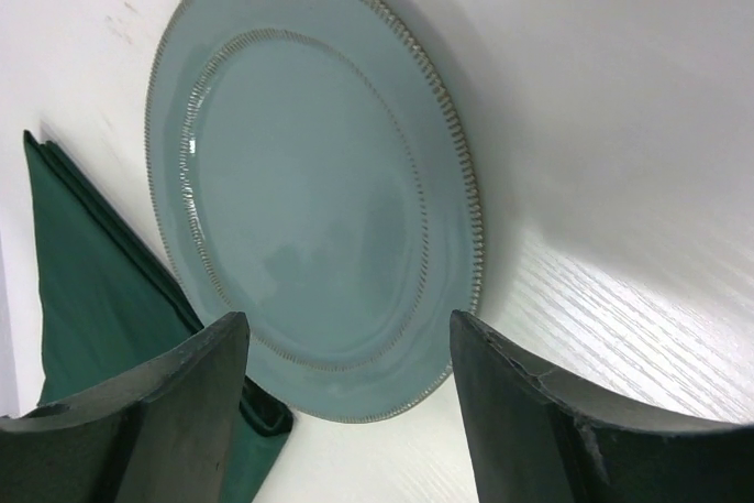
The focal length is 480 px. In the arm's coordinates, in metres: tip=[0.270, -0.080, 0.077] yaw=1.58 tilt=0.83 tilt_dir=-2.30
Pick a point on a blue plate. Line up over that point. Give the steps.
Blue plate: pixel (313, 184)
Where the gripper would land: (432, 270)
Offset right in the picture ≈ -0.072 m
Offset up in the picture ≈ 0.024 m
Picture right, in the arm's axes = (cos(yaw), sin(yaw)) = (cos(1.58), sin(1.58)) = (-0.009, 1.000)
Picture up, in the arm's axes = (-sin(yaw), cos(yaw)) = (-1.000, -0.009)
Move = offset right × picture right + offset up × picture up = -0.072 × (-0.009, 1.000) + 0.024 × (-1.000, -0.009) = (-0.023, -0.072) m
Target = tip + move = (0.270, -0.080) + (-0.023, -0.072) = (0.247, -0.152) m
Distance to move = √((-0.023)² + (-0.072)²) = 0.076 m
Lined up before the move (within 0.02 m)? 0.076 ≥ 0.02, so no
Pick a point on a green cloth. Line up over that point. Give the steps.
Green cloth: pixel (119, 316)
Where the gripper would land: (432, 270)
Offset right in the picture ≈ -0.321 m
Offset up in the picture ≈ -0.128 m
Picture right, in the arm's axes = (cos(yaw), sin(yaw)) = (cos(1.58), sin(1.58)) = (-0.009, 1.000)
Picture up, in the arm's axes = (-sin(yaw), cos(yaw)) = (-1.000, -0.009)
Move = offset right × picture right + offset up × picture up = -0.321 × (-0.009, 1.000) + (-0.128) × (-1.000, -0.009) = (0.131, -0.320) m
Target = tip + move = (0.270, -0.080) + (0.131, -0.320) = (0.401, -0.400) m
Distance to move = √(0.131² + (-0.320)²) = 0.346 m
Lined up before the move (within 0.02 m)? 0.346 ≥ 0.02, so no
